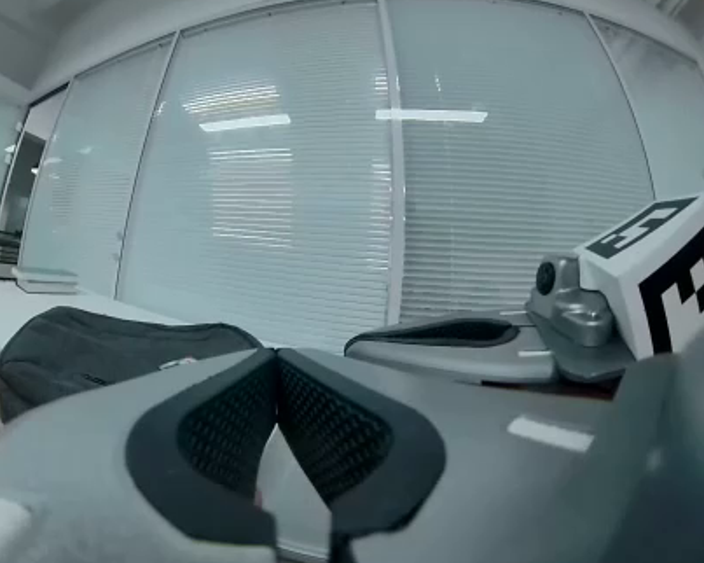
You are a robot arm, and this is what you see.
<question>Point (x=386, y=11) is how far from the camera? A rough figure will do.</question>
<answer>Around 83 centimetres</answer>
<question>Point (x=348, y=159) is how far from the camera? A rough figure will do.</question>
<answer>Around 87 centimetres</answer>
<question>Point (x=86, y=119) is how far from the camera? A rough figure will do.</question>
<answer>Around 85 centimetres</answer>
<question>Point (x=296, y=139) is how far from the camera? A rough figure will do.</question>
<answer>Around 86 centimetres</answer>
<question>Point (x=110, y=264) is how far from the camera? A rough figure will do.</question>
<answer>Around 85 centimetres</answer>
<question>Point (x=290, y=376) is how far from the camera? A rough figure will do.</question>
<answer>Around 10 centimetres</answer>
